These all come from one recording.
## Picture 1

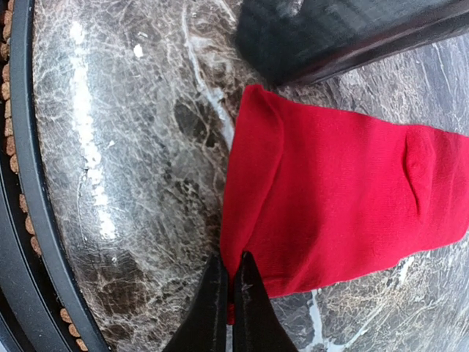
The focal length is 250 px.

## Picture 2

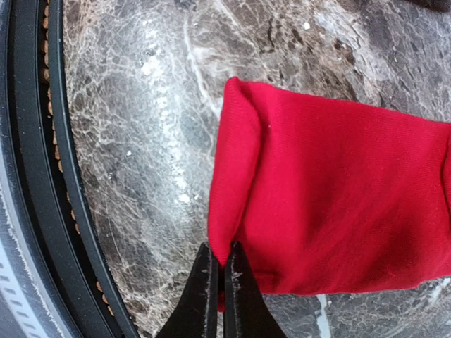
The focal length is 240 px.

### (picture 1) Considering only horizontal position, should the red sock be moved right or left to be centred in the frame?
left

